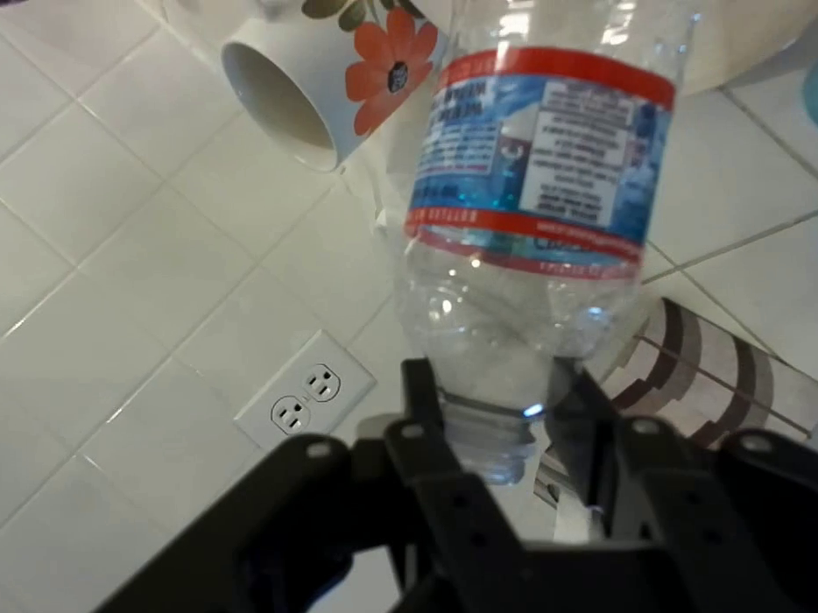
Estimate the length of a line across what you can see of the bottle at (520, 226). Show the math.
Physical size ≈ 5.3 cm
Opposite edges: (411, 202), (642, 254)
Apparent size = √((642 - 411)² + (254 - 202)²) = 237 px
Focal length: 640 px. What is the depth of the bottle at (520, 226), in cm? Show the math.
Depth = focal length · physical size / apparent size = 640 · 5.3 / 237 = 14.3 cm
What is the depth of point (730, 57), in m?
0.218
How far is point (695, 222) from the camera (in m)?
0.330
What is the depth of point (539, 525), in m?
0.576
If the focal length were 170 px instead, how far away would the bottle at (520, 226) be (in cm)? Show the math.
Depth = focal length · physical size / apparent size = 170 · 5.3 / 237 = 3.8 cm
